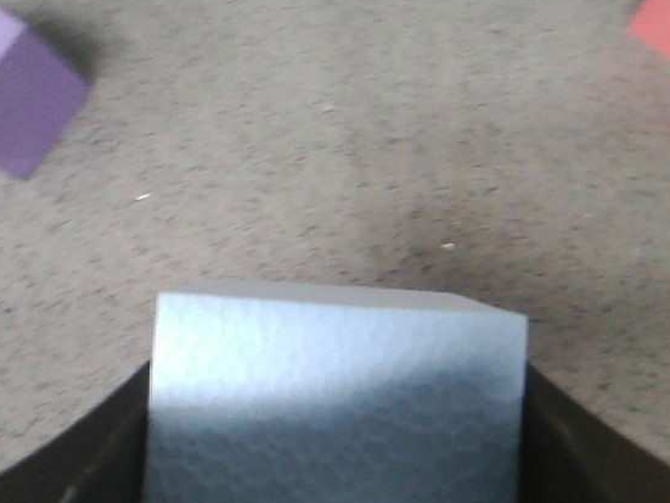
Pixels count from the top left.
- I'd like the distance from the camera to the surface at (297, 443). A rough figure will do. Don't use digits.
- Nine centimetres
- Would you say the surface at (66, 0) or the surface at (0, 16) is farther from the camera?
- The surface at (66, 0)
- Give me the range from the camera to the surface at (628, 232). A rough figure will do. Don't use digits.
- Twenty-eight centimetres
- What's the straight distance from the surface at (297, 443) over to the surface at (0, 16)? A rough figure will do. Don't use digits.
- Twenty-four centimetres
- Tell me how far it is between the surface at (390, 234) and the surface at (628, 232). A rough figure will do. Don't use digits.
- Eleven centimetres
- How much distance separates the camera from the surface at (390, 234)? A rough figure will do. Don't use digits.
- Twenty-eight centimetres
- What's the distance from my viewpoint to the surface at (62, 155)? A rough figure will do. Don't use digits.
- Thirty centimetres
